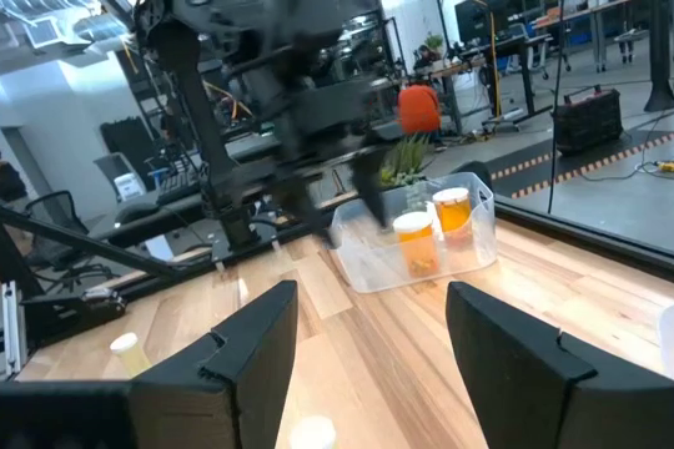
How far is the white cap at <412, 222> from where the picture was taken (centimetres)? Just the number.

48.4

Based on this wrist cam shot, is the white cap at <412, 222> left of where the TCP is now? Answer yes or no.

no

